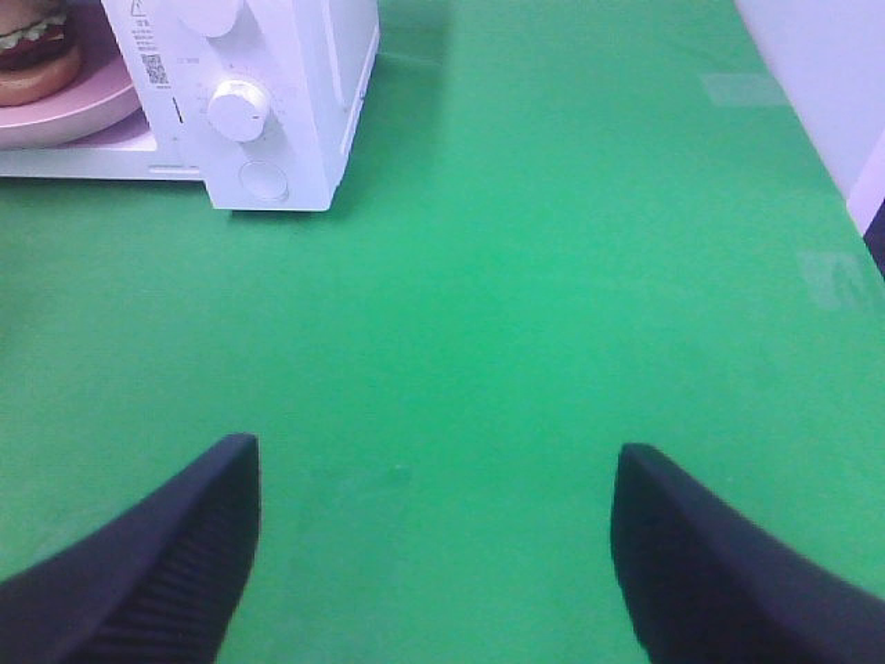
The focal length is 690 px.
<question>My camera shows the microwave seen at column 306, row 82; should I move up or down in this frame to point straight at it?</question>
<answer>up</answer>
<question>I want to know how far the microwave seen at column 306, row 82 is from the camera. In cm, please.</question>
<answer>44.6</answer>
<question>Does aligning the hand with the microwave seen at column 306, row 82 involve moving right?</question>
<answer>no</answer>
